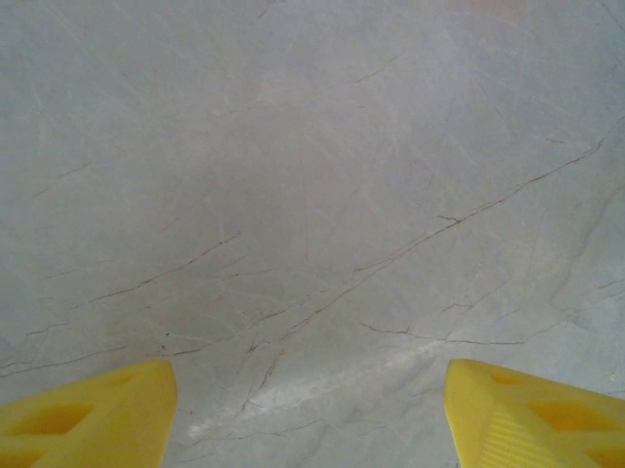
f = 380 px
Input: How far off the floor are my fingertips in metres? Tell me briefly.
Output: The drop is 0.024 meters.
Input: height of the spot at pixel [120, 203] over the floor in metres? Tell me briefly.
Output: Its height is 0.000 meters.
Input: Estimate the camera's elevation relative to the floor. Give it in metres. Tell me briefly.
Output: It's 0.111 meters up.
